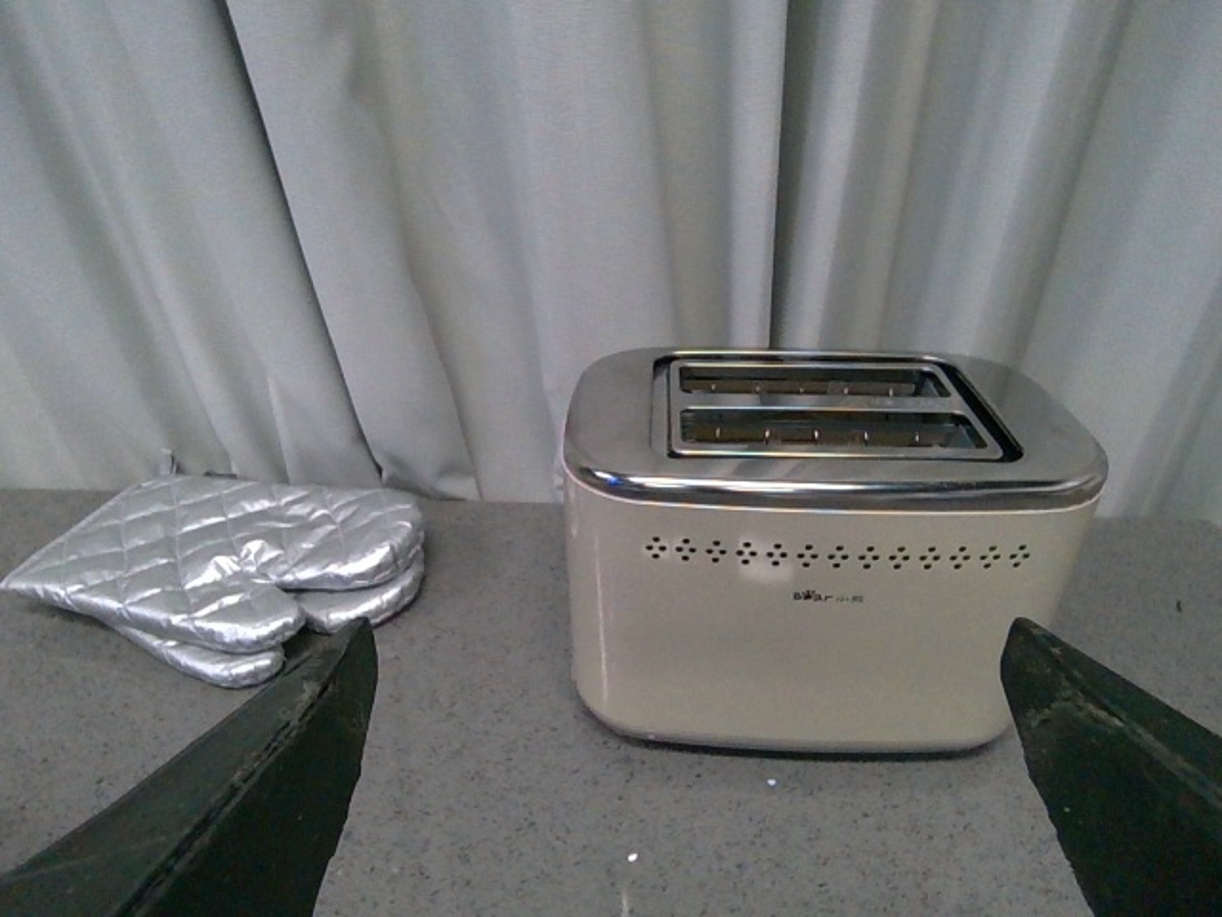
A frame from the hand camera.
Q: Can the hand, opened 50 cm, get around the toaster? (yes/no)
A: Yes
Q: Please tell me the depth of the toaster as seen from the camera. I need it in cm.
A: About 33.0 cm
